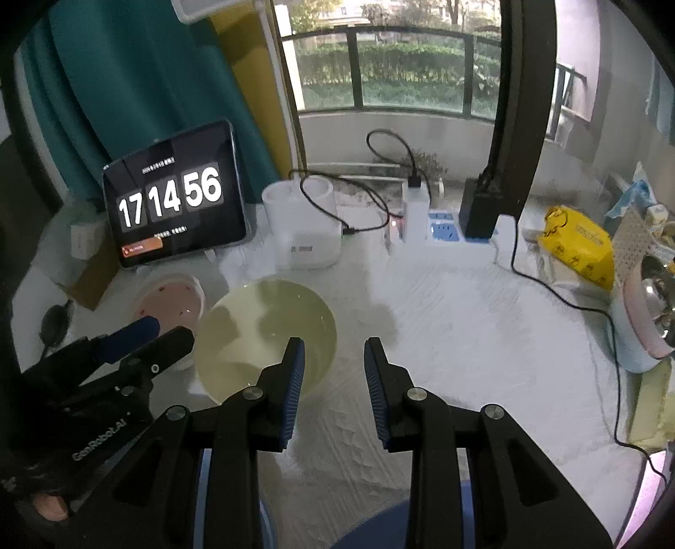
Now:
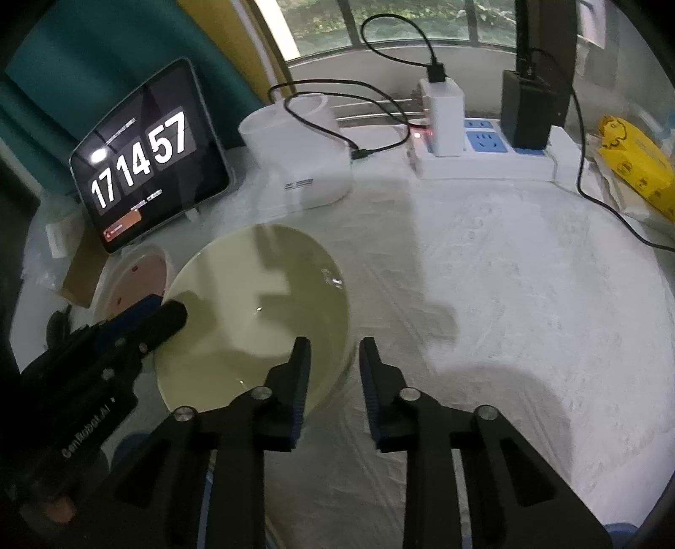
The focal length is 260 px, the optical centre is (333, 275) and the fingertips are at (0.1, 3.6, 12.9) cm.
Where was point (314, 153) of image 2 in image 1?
[316, 227]
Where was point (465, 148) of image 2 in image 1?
[427, 237]
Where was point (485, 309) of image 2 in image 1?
[423, 353]
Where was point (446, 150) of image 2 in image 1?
[412, 239]
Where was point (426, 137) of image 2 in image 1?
[400, 226]
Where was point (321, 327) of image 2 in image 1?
[311, 354]
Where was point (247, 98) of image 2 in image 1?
[269, 168]
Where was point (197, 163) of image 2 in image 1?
[221, 213]
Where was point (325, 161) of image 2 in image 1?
[323, 234]
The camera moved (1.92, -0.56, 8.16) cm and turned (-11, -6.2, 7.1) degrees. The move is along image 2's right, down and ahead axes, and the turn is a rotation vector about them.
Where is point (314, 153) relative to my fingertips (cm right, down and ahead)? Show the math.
Match in image 1: (316, 227)
Lens distortion: small
Corrected for the turn = (316, 227) rotated by (11, 6.2, -7.1) degrees = (335, 174)
Shift in x = 335 - 314 = 21 px
Pixels from centre = 335 - 333 = 2 px
Depth = (focal length * move right - pixels from centre * move ahead) / shift = (260 * 1.92 - 2 * 8.16) / 21 = (499.2 - 16.32) / 21 = 482.88 / 21 = 23.0 cm
Right of the camera ≈ -1.8 cm
Down from the camera ≈ -11.8 cm
From the fingertips = (right, down, depth) - fingertips = (-1.8, -11.8, 23.0) - (0.1, 3.6, 12.9) = (-1.9, -15.4, 10.1) cm
Between the fingers? no
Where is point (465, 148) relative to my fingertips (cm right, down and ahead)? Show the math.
Match in image 1: (427, 237)
Lens distortion: too large to triangulate
Depth by eye ≈ 18.1 cm
Right of the camera ≈ 11.2 cm
Down from the camera ≈ -10.8 cm
From the fingertips = (right, down, depth) - fingertips = (11.2, -10.8, 18.1) - (0.1, 3.6, 12.9) = (11.1, -14.4, 5.2) cm
Between the fingers? no
